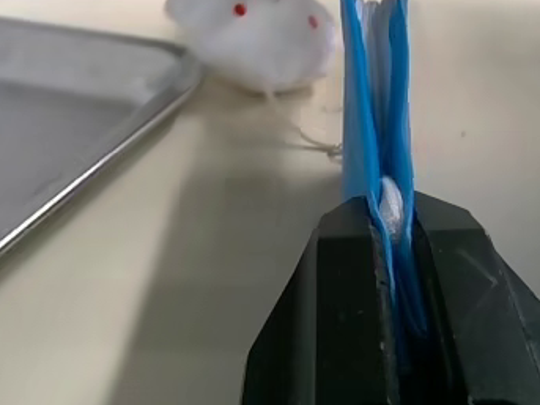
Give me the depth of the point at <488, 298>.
About 7 centimeters from the camera.
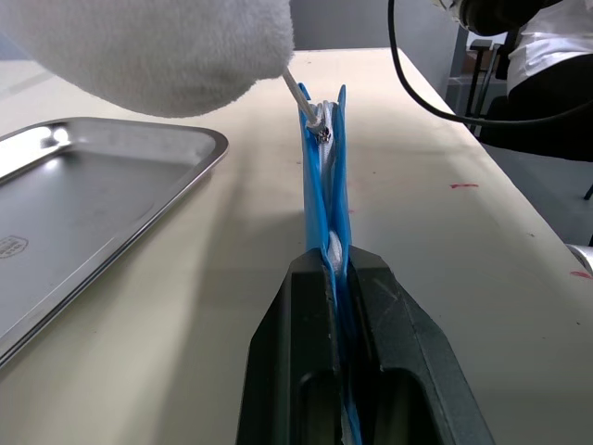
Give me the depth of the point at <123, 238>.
About 21 centimeters from the camera.
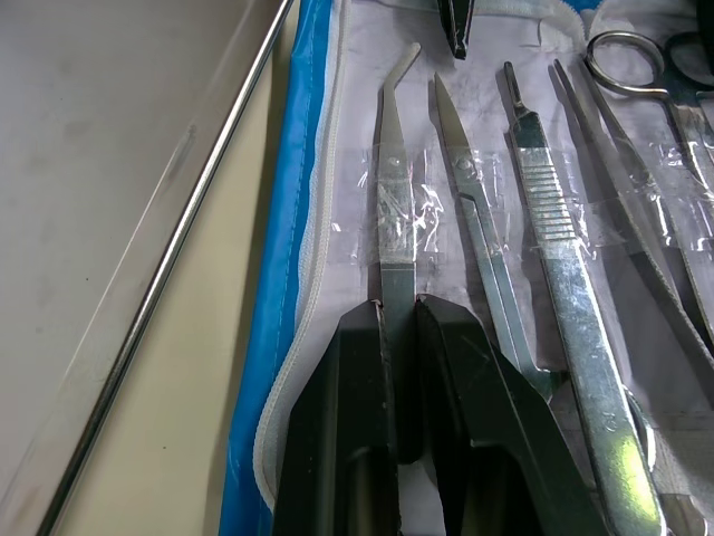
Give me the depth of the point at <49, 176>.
About 15 centimeters from the camera.
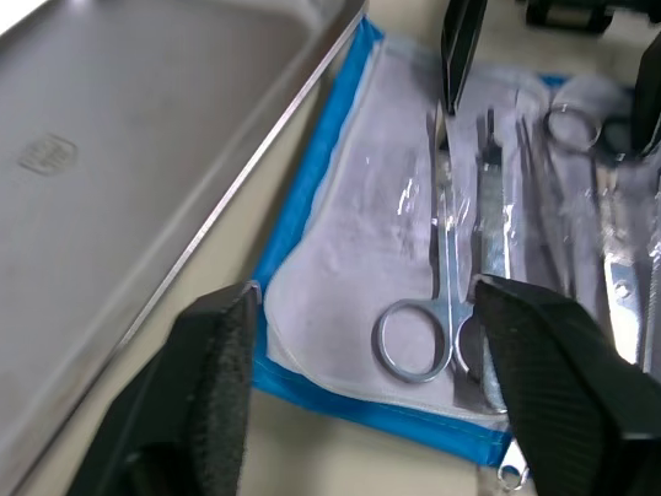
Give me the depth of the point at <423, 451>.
About 14 centimeters from the camera.
